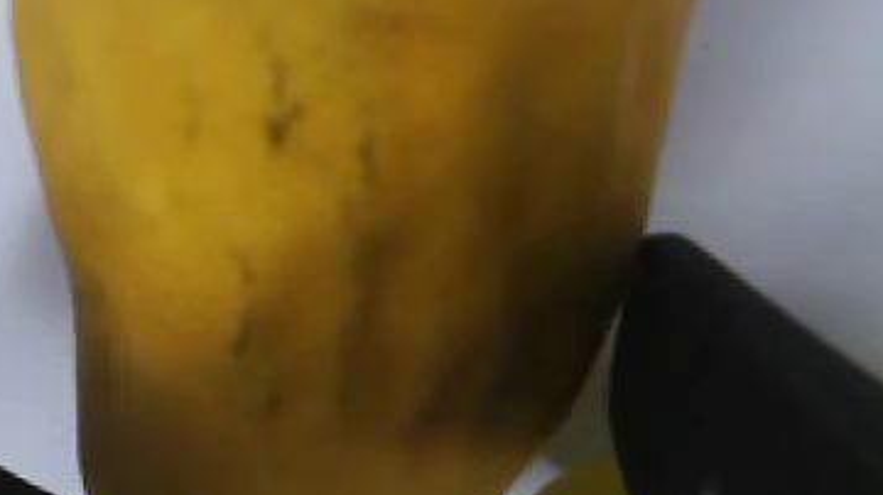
State the up/down offset of the mango at [371, 40] from the gripper's pointing line in the gripper frame. I need it in mm. Format: JSON Use signs: + is up.
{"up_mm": 39}

